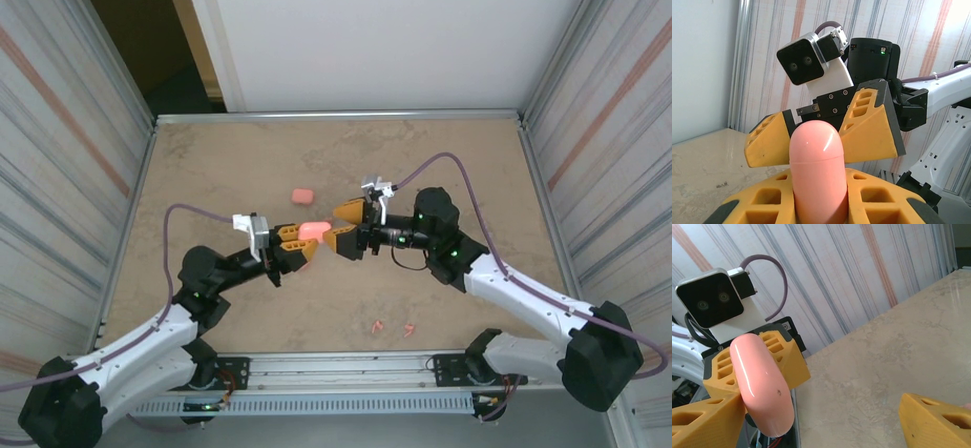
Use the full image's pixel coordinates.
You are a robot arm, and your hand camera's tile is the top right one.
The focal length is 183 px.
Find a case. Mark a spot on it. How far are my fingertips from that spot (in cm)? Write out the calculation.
Where the fingertips would meet: at (821, 177), depth ≈ 9.4 cm
Case: at (817, 158), depth ≈ 6.3 cm
Forward = object depth - fingertip depth = 6.3 - 9.4 = -3.1 cm
Right of the fingertips ≈ -0.1 cm
Down from the fingertips ≈ -1.8 cm
Straight-line distance = sqrt(forward^2 + right^2 + down^2) = sqrt((-3.1)^2 + (-0.1)^2 + (-1.8)^2) = 3.6 cm
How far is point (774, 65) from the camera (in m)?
0.813
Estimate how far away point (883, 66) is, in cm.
23.9
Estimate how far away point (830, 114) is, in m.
0.189
